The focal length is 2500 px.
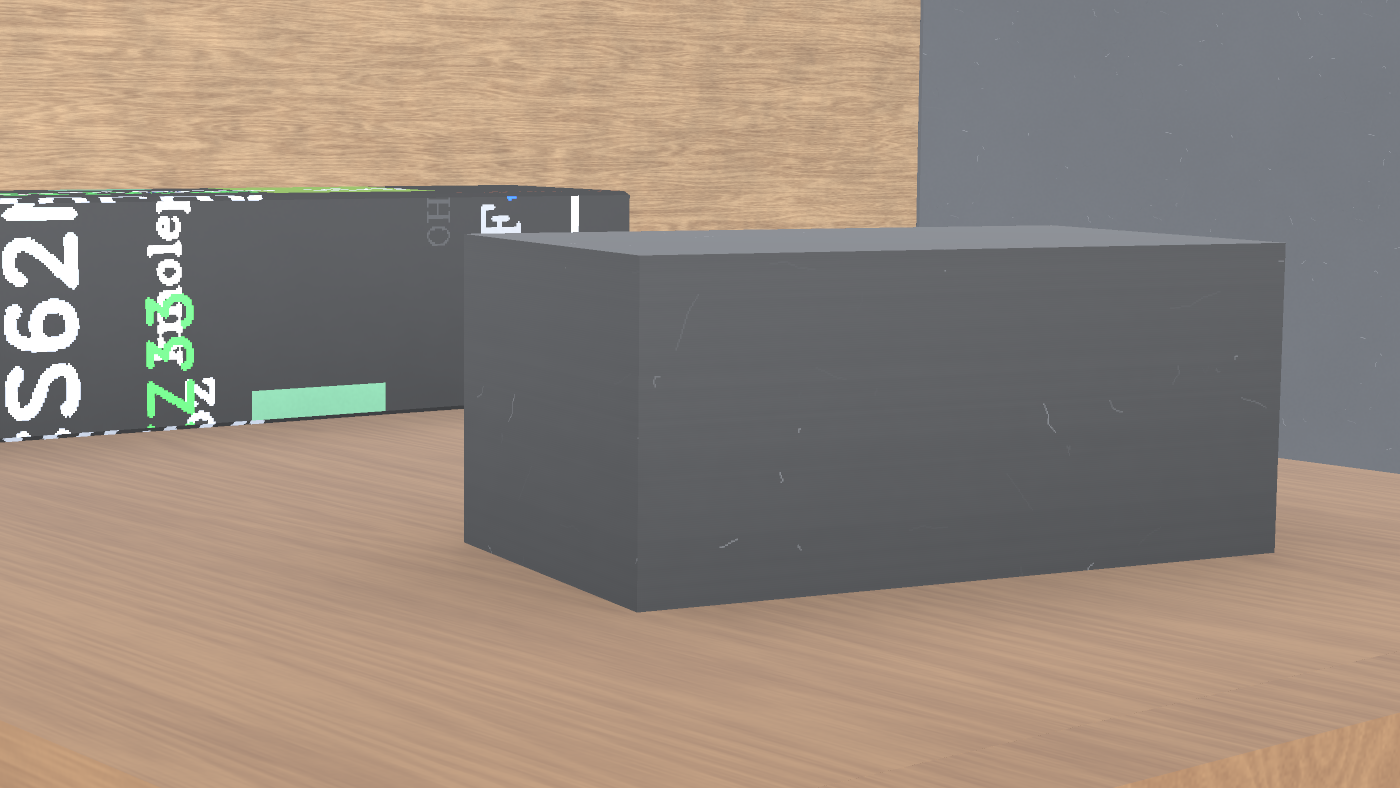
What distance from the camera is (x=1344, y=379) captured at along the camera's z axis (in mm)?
723

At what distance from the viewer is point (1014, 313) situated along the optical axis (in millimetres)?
312

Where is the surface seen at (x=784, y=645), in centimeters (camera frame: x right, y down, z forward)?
(0.9, 2.8, 27.4)

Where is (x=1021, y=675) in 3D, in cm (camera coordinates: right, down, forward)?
(3.4, 2.9, 26.1)

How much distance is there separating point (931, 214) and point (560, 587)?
1.391 feet

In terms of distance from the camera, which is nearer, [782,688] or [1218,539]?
[782,688]

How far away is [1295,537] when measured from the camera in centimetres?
34.8

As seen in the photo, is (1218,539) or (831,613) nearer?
(831,613)

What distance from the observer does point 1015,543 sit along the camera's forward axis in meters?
0.32

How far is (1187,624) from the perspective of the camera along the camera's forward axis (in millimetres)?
288

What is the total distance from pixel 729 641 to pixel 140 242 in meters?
0.20

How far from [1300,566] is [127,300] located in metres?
0.22

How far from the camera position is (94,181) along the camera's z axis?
132.47 inches

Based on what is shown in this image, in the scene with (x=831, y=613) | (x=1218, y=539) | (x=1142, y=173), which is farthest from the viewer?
(x=1142, y=173)

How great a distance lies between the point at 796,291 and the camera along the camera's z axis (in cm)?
29.7

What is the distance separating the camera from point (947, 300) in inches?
12.07

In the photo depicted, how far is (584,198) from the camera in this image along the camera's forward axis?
0.50m

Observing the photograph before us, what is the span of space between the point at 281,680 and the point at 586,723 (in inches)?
1.42

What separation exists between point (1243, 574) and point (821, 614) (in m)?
0.06

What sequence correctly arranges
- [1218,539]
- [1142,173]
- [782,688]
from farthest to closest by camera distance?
[1142,173] > [1218,539] > [782,688]

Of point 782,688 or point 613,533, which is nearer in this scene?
point 782,688

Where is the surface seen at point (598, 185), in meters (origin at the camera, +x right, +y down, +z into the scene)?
(-0.160, -0.329, 3.949)

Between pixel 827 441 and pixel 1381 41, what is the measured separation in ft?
1.51
